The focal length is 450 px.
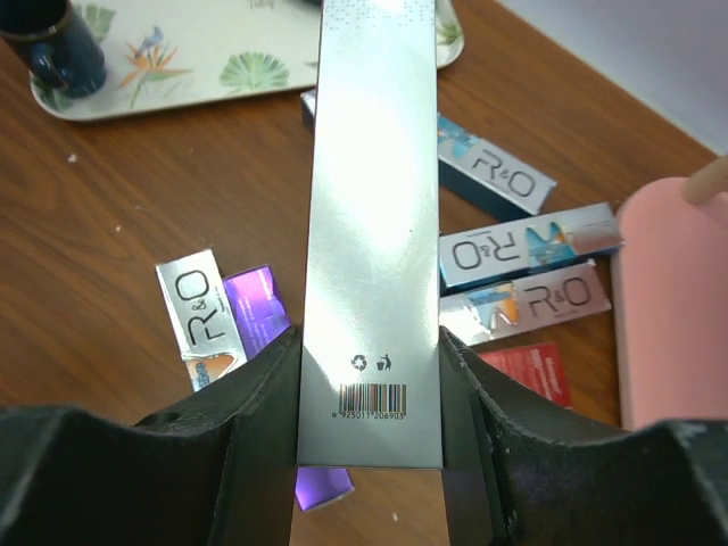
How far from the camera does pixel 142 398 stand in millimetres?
368

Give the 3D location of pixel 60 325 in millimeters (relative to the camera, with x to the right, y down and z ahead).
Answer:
(-266, 39, 377)

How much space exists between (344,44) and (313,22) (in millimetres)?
416

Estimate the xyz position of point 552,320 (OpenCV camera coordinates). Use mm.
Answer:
(157, 35, 391)

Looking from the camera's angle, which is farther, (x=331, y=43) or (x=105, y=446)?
(x=331, y=43)

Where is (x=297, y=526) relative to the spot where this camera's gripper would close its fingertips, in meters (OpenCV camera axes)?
(-0.059, 0.179, 0.205)

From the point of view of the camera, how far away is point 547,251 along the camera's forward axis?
0.41 m

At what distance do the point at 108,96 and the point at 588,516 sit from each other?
0.53 m

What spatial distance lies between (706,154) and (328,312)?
58.9 centimetres

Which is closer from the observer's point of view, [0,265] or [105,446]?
[105,446]

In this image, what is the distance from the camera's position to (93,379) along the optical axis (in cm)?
36.8

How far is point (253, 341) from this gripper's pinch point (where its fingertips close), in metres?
0.22

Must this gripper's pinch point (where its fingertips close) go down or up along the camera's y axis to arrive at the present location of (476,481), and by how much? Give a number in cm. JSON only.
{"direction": "down", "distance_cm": 2.0}

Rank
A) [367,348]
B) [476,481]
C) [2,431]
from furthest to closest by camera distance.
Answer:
[367,348] > [476,481] > [2,431]

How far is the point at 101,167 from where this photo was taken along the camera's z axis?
0.42m

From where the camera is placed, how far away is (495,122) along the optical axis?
49.8 centimetres

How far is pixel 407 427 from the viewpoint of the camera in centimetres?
12.3

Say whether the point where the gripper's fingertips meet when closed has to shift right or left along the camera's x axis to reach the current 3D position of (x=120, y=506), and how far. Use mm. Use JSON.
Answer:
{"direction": "left", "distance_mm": 25}

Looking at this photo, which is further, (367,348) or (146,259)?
(146,259)

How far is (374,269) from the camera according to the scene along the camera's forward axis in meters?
0.13

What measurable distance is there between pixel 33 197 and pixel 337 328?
1.379 feet

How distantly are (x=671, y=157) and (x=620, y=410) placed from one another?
0.31 meters

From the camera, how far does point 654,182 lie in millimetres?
466

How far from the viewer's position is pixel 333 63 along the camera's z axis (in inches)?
5.76

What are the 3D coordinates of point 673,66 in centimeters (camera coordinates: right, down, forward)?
(35.1, -24.9, 51.6)

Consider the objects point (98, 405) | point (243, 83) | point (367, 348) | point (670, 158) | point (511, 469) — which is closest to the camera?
point (511, 469)

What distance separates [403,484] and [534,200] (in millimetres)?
283
